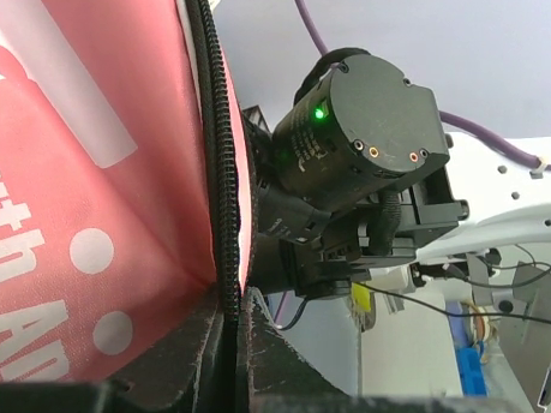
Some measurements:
Q1. Report the depth value at pixel (300, 262). [cm]
A1. 45.5

Q2. Report the depth value at pixel (478, 354). [cm]
A2. 275.7

Q3. Report the depth value at pixel (347, 281). [cm]
A3. 43.9

Q4. Report the depth value at pixel (201, 12). [cm]
A4. 12.3

Q5. Report the depth value at pixel (472, 383). [cm]
A5. 265.2

